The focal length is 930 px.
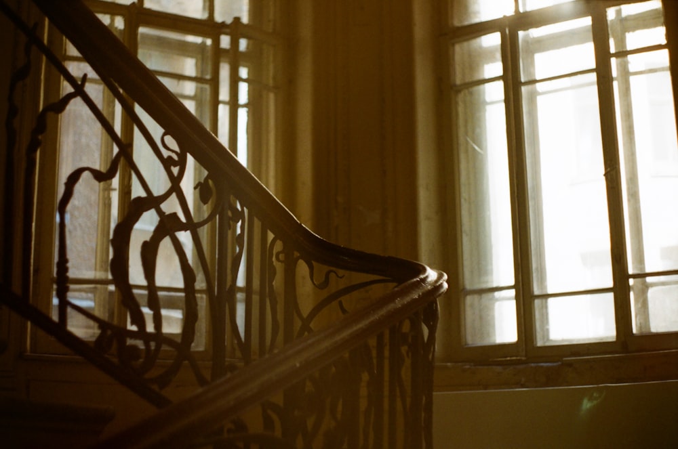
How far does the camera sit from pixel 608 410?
138 inches

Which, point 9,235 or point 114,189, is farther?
point 114,189

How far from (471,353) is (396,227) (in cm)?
67

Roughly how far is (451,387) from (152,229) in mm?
1495

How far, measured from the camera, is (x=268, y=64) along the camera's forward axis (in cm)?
463

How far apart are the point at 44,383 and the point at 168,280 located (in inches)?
27.2

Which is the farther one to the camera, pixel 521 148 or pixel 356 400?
pixel 521 148

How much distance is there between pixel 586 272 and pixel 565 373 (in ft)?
1.52

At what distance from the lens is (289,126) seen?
4.57 meters

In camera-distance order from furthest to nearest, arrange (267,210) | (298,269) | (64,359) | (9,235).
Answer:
(298,269), (64,359), (267,210), (9,235)

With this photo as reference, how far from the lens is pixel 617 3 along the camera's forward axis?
4.26 metres

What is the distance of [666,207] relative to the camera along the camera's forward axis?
3.99 m

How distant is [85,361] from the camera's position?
149 inches

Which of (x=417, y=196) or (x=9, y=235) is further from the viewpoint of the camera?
(x=417, y=196)

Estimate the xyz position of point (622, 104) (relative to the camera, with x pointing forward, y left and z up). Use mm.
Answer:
(4172, -1272, 538)

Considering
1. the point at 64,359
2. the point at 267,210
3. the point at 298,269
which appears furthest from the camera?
the point at 298,269

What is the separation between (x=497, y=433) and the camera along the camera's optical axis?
3650 millimetres

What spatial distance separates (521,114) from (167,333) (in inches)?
75.4

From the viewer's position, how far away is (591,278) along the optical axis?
13.3 ft

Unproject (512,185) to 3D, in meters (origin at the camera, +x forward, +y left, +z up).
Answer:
(4.31, -0.80, 0.18)

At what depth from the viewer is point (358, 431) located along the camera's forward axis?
223cm

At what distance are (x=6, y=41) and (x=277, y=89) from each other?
129 cm

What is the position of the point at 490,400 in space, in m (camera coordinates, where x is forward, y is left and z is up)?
(3.69, -0.60, -0.70)
